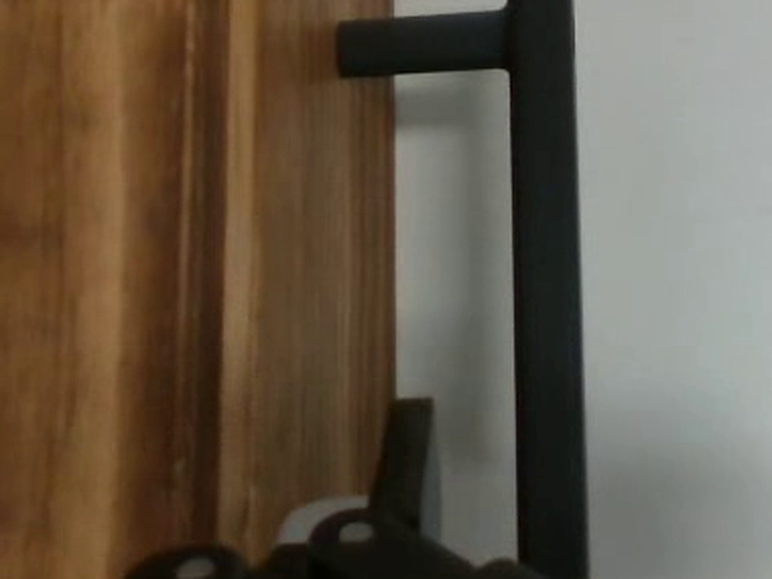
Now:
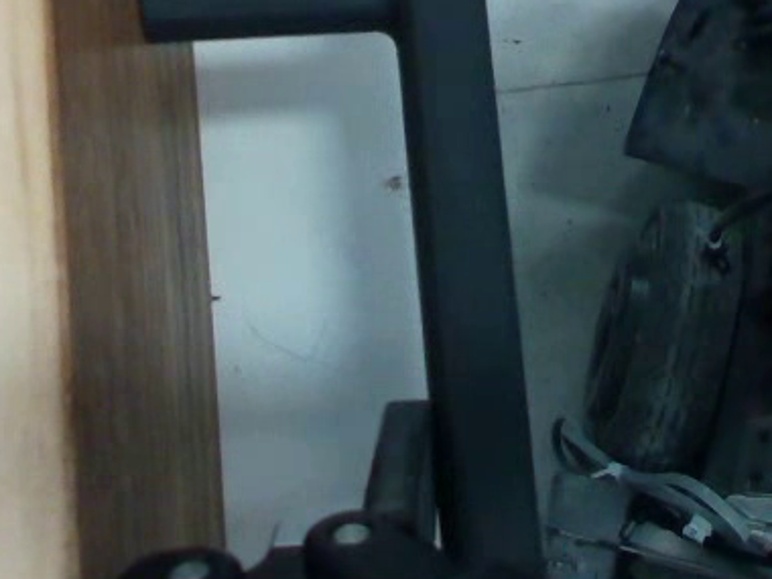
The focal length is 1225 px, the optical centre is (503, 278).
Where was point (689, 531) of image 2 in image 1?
out of view
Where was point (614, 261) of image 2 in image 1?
out of view
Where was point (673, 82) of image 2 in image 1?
out of view
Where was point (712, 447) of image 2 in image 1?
out of view
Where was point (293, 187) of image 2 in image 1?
out of view
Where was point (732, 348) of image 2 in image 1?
out of view
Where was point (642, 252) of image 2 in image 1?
out of view
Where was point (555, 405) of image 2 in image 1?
out of view
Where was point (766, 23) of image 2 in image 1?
out of view
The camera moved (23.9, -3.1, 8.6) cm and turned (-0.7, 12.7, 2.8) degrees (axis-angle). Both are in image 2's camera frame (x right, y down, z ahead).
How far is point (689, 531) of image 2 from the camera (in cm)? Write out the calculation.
Match in image 1: out of view, so can't triangulate
Depth by eye ~ 62.2 cm
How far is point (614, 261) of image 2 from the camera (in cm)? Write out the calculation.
Match in image 1: out of view, so can't triangulate
Depth by eye ~ 77.4 cm
